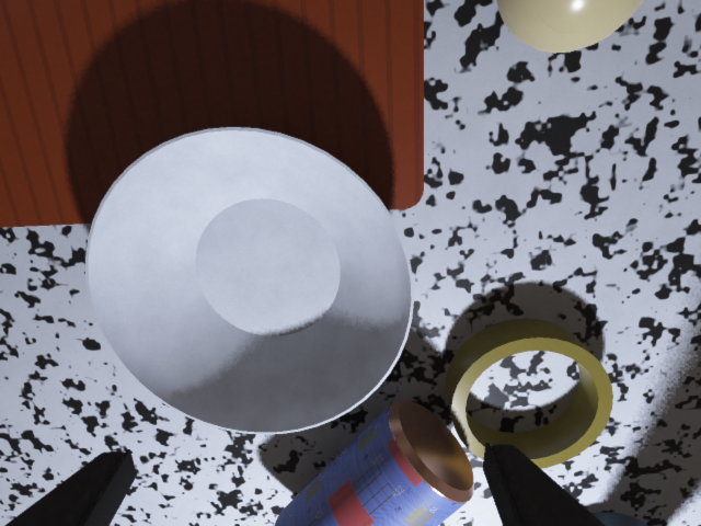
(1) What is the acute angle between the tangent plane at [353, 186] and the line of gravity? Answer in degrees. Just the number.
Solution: 33
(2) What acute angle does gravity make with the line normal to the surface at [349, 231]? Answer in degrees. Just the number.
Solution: 42
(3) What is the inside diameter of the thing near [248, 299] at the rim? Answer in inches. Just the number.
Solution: 6.4
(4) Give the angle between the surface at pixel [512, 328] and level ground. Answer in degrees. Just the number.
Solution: 90
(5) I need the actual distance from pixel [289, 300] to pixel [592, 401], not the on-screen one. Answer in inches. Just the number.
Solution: 7.5
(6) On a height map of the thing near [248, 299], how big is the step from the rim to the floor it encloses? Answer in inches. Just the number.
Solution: 1.7
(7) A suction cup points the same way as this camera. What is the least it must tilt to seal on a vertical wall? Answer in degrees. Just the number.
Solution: 71
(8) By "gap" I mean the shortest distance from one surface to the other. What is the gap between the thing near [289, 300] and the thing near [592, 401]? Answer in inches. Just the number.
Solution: 2.0
